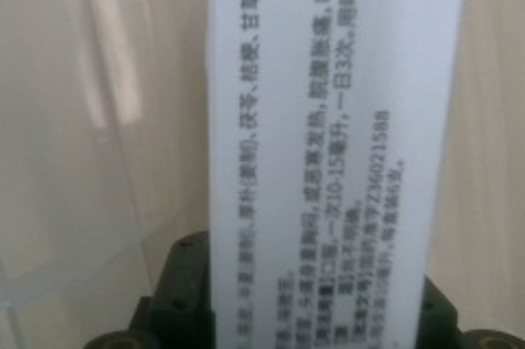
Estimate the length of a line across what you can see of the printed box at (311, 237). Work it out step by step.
Actual size ≈ 3.0 cm
Edge pixels: (210, 237), (430, 237)
Size in pixels = 430 - 210 = 220 px
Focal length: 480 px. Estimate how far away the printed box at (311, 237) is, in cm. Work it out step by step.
Depth = focal length × actual size / size in pixels = 480 × 3.0 / 220 = 6.5 cm
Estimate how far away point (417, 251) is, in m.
0.065
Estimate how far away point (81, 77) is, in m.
0.165
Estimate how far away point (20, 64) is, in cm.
16.4
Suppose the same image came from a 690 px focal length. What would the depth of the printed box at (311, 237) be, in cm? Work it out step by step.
Depth = focal length × actual size / size in pixels = 690 × 3.0 / 220 = 9.4 cm
